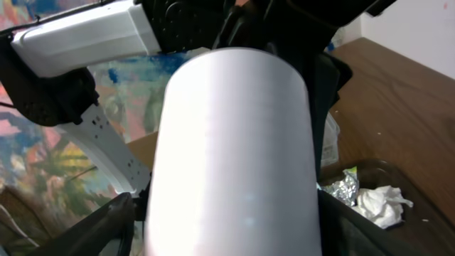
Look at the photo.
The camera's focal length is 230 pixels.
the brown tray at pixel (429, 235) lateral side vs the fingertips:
right
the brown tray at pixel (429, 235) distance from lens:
0.35 m
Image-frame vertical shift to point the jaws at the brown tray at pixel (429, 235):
down
